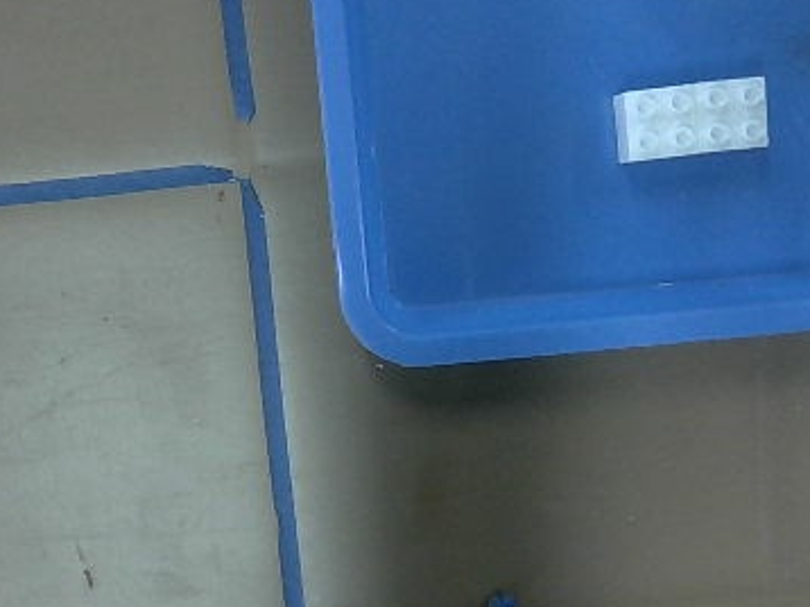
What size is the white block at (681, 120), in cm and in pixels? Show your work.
Actual size ~ 6.9 cm
Edges: (615, 128), (766, 110)
Size in pixels = sqrt((766 - 615)**2 + (128 - 110)**2) = 152 px
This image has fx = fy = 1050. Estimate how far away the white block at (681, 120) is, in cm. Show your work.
Depth = focal length * actual size / size in pixels = 1050 * 6.9 / 152 = 47.7 cm
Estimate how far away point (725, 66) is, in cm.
50.0
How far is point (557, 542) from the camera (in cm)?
52.7
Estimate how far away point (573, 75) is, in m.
0.502
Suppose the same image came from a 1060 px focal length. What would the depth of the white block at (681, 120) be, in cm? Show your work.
Depth = focal length * actual size / size in pixels = 1060 * 6.9 / 152 = 48.1 cm
